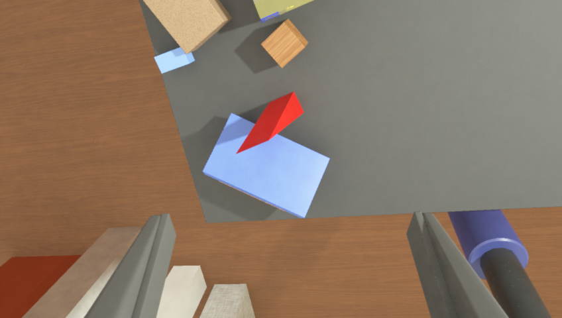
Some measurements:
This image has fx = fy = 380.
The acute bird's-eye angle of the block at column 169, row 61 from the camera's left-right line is 20°.
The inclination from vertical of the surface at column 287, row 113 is 0°.
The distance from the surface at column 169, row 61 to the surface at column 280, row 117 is 0.212 m.
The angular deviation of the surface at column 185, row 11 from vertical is 90°.
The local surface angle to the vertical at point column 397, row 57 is 90°.
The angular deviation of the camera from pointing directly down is 28°.
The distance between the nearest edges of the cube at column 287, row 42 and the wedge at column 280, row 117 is 0.045 m.
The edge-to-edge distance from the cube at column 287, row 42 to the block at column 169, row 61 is 0.118 m.
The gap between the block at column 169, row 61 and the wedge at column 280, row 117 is 0.130 m.
